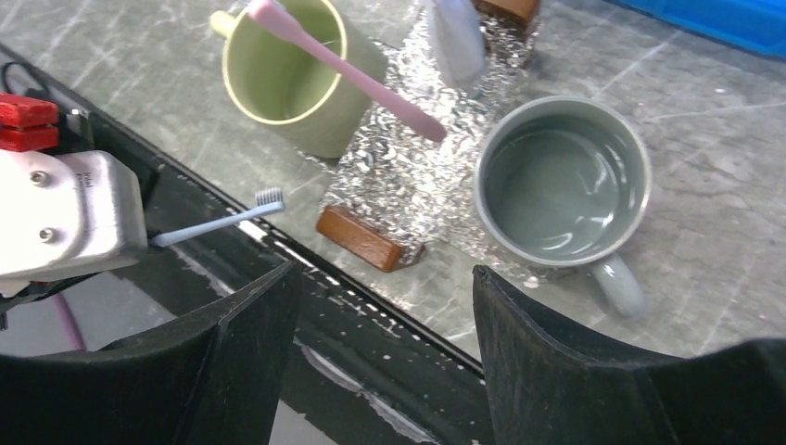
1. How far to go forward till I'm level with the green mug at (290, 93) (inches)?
8.8
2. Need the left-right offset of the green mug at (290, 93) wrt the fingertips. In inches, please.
3.5 left
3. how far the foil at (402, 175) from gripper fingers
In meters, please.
0.121
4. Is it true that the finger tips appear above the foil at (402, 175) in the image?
no
